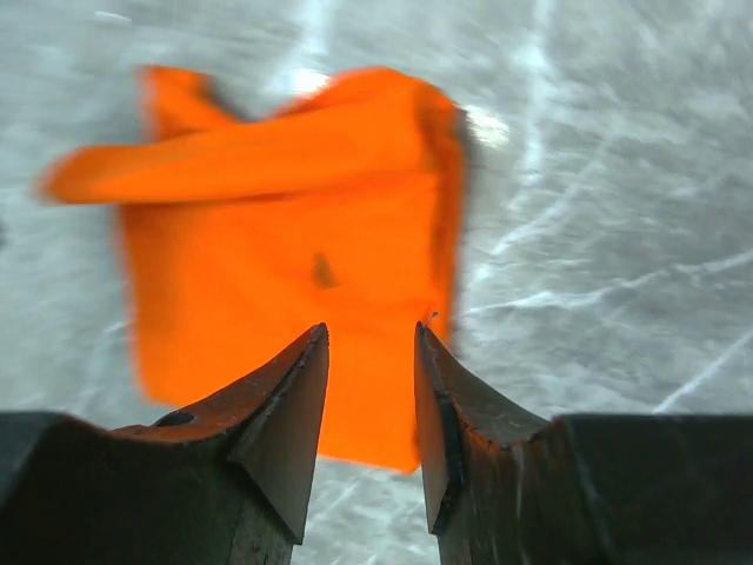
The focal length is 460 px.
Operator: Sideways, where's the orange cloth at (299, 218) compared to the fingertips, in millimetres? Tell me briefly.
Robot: 39 mm to the left or so.
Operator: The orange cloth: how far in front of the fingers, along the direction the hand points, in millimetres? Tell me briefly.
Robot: About 92 mm.
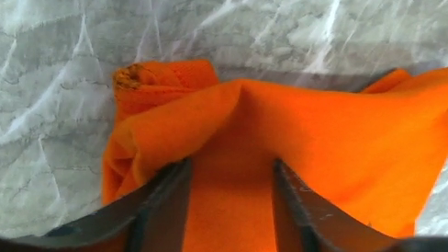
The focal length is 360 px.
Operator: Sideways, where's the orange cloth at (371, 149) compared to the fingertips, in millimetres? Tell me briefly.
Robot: 67 mm to the right or so.
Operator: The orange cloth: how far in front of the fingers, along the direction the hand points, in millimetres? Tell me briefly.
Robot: About 21 mm.
